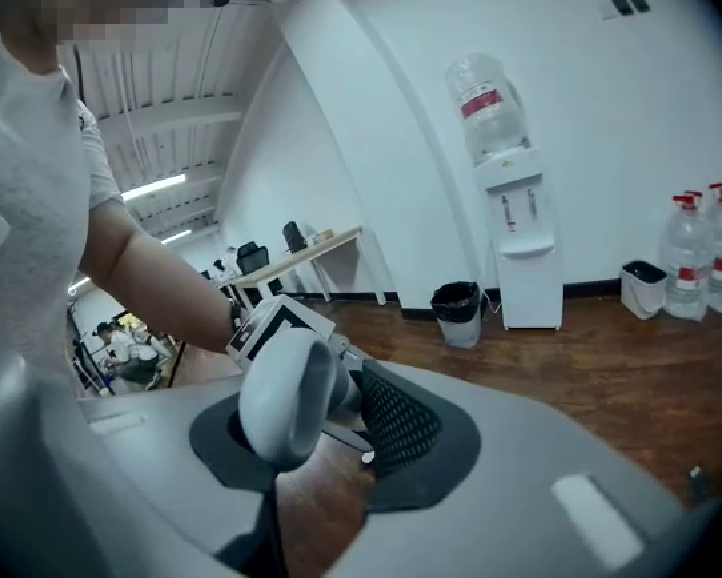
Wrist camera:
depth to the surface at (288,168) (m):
1.85
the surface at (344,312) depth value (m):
2.08
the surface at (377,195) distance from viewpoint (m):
1.15
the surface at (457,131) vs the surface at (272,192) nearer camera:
surface at (457,131)
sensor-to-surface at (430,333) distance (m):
1.27
